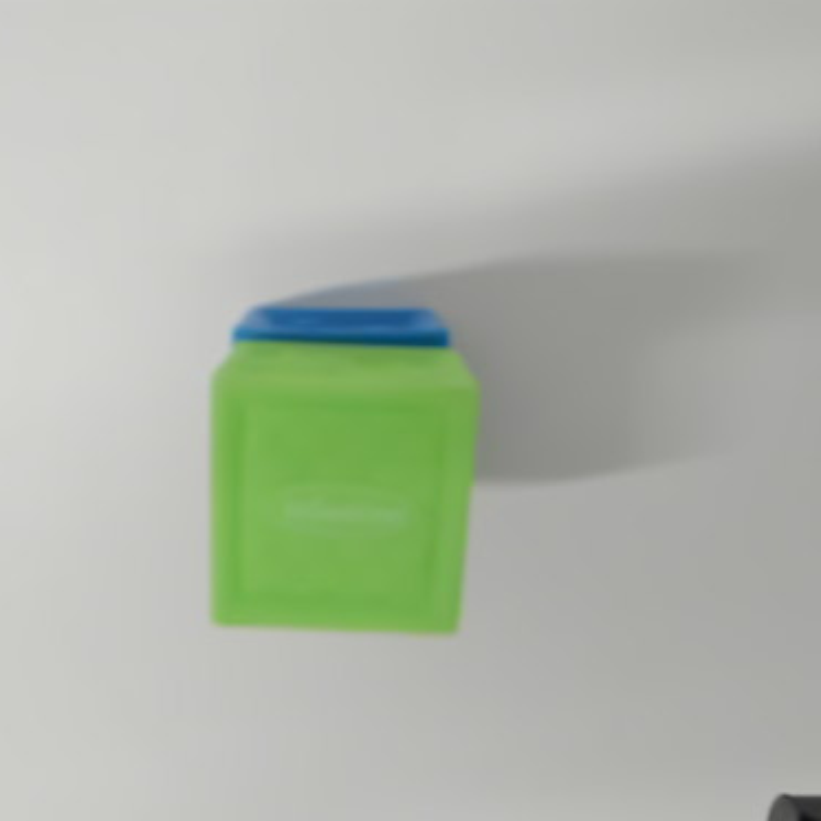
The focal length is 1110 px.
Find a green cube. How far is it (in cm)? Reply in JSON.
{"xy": [344, 421], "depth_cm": 22.5}
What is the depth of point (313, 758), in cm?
35.9
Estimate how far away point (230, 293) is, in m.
0.317
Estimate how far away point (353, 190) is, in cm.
30.8
